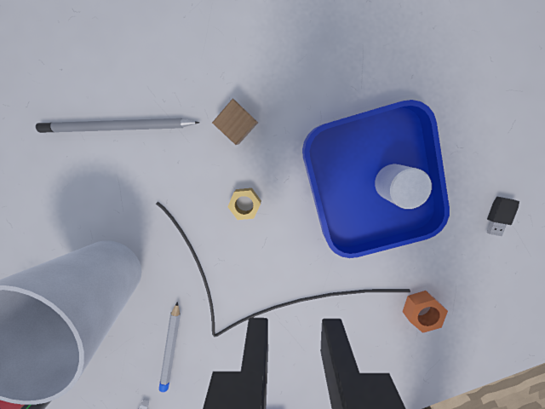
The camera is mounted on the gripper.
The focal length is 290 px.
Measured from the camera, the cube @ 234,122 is 22 cm away.
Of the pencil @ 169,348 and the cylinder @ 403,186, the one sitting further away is the pencil.
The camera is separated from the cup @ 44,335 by 23 cm.
